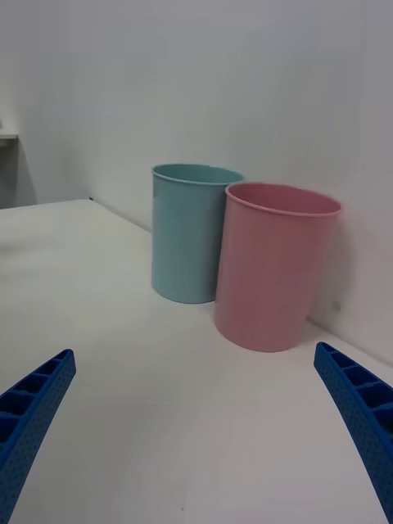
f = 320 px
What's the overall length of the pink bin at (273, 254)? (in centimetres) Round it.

I'd say 26 cm.

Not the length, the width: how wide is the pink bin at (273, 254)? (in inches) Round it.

Roughly 6 in.

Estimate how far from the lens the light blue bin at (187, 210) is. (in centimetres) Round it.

That's 51 cm.

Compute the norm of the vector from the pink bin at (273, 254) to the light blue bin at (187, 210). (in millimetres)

~162 mm

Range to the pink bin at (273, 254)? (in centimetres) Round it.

The camera is 41 cm from the pink bin at (273, 254).

